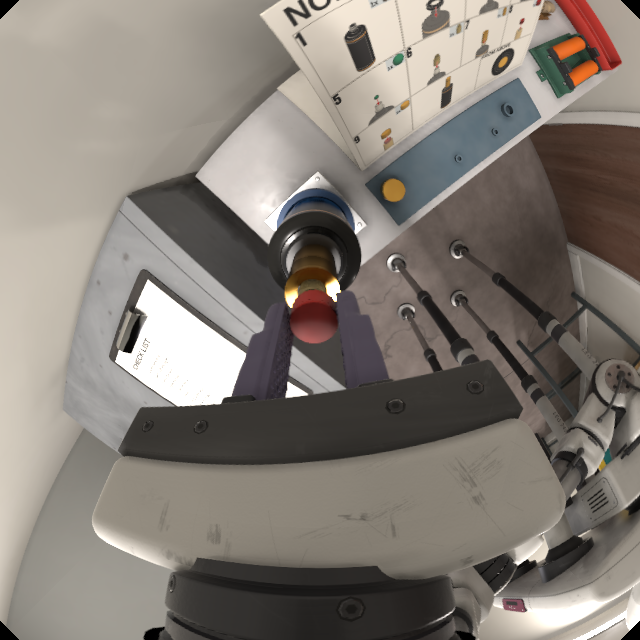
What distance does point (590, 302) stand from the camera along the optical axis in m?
1.15

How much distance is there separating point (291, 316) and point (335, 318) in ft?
0.08

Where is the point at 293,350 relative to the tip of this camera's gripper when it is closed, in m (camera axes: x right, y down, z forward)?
(-0.034, 0.047, 0.215)

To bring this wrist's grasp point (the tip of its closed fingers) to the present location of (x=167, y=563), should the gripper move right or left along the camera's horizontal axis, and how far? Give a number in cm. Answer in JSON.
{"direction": "left", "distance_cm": 2.8}

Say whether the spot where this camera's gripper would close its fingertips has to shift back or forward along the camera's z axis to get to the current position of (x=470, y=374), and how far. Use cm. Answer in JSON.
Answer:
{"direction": "back", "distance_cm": 9.3}

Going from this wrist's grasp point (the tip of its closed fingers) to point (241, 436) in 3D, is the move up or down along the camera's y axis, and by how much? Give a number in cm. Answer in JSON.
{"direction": "down", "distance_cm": 3.3}

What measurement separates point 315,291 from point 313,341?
0.03 metres

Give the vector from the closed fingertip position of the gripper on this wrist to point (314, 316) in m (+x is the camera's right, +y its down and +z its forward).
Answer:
(0.000, 0.003, -0.012)

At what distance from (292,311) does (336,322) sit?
0.080ft

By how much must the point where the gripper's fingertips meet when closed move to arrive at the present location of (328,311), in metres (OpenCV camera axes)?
(0.008, 0.000, -0.014)

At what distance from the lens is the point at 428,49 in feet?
0.52

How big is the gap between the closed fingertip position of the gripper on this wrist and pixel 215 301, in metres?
0.22

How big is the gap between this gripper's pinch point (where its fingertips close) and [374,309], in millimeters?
1243

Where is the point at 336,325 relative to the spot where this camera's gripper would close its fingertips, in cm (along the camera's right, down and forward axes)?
(1.2, 0.8, -0.9)

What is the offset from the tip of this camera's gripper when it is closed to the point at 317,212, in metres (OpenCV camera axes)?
(0.001, -0.088, 0.064)

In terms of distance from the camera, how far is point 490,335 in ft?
3.20

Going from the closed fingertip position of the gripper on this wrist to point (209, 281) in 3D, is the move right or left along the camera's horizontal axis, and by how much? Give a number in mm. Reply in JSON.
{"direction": "left", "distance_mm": 136}

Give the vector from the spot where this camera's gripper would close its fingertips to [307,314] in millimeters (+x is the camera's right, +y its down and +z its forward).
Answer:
(-3, 2, -13)

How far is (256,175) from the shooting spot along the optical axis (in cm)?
36.8

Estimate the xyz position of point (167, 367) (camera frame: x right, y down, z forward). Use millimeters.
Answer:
(-252, 78, 383)
